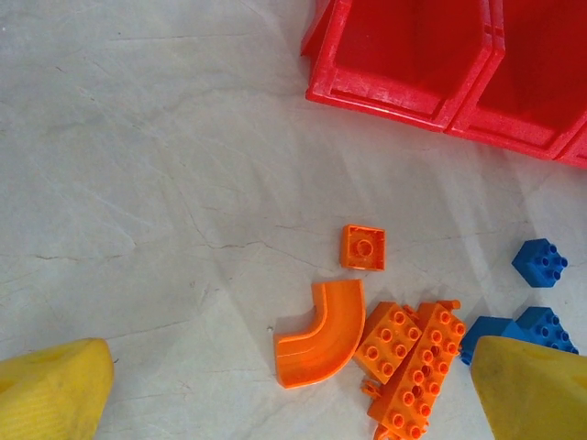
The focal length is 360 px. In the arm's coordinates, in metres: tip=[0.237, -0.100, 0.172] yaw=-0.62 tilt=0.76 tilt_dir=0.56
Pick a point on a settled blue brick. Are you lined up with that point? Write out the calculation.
Settled blue brick: pixel (538, 323)
Where the gripper would land if it went straight down: (208, 328)
Error right in the picture: about 0.270 m
Error up in the picture: about -0.001 m
Picture right, in the arm's axes = (cos(yaw), sin(yaw)) = (cos(-0.62), sin(-0.62)) = (0.814, -0.581)
Picture up, in the arm's axes = (-sin(yaw), cos(yaw)) = (0.581, 0.814)
Move = error right * picture right + error up * picture up = 0.270 * (0.814, -0.581) + (-0.001) * (0.581, 0.814) = (0.219, -0.158) m
Goal = tip + move = (0.237, -0.100) + (0.219, -0.158) = (0.456, -0.258) m
Length of the move = sqrt(0.219^2 + (-0.158)^2) = 0.270 m
Lined up (within 0.02 m)? 0.270 >= 0.02, so no
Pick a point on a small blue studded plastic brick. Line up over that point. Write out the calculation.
Small blue studded plastic brick: pixel (538, 261)
Where the gripper would land if it went straight down: (208, 328)
Error right in the picture: about 0.273 m
Error up in the picture: about 0.050 m
Picture right, in the arm's axes = (cos(yaw), sin(yaw)) = (cos(-0.62), sin(-0.62)) = (0.814, -0.581)
Picture up, in the arm's axes = (-sin(yaw), cos(yaw)) = (0.581, 0.814)
Move = error right * picture right + error up * picture up = 0.273 * (0.814, -0.581) + 0.050 * (0.581, 0.814) = (0.251, -0.118) m
Goal = tip + move = (0.237, -0.100) + (0.251, -0.118) = (0.488, -0.218) m
Length of the move = sqrt(0.251^2 + (-0.118)^2) = 0.277 m
Lined up before moving (within 0.02 m)? 0.277 >= 0.02, so no
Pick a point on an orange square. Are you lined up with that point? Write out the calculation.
Orange square: pixel (363, 242)
Where the gripper would land if it went straight down: (208, 328)
Error right in the picture: about 0.110 m
Error up in the picture: about 0.060 m
Picture right, in the arm's axes = (cos(yaw), sin(yaw)) = (cos(-0.62), sin(-0.62)) = (0.814, -0.581)
Picture up, in the arm's axes = (-sin(yaw), cos(yaw)) = (0.581, 0.814)
Move = error right * picture right + error up * picture up = 0.110 * (0.814, -0.581) + 0.060 * (0.581, 0.814) = (0.124, -0.015) m
Goal = tip + move = (0.237, -0.100) + (0.124, -0.015) = (0.361, -0.115) m
Length of the move = sqrt(0.124^2 + (-0.015)^2) = 0.125 m
Lined up (within 0.02 m)? 0.125 >= 0.02, so no
